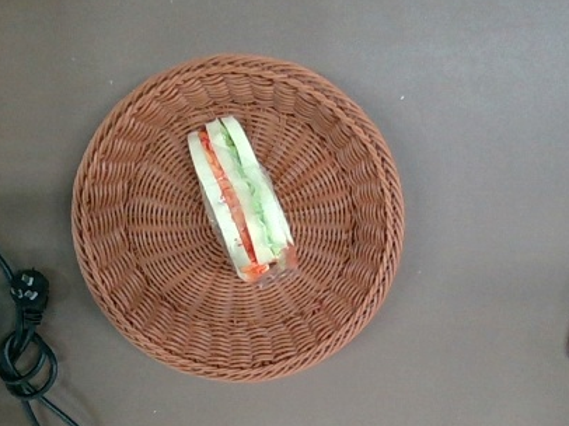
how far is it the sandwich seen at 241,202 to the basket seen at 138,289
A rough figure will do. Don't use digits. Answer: sixteen centimetres
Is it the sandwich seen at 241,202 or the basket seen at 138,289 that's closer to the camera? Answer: the sandwich
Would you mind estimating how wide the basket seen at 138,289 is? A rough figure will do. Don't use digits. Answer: twenty-nine centimetres
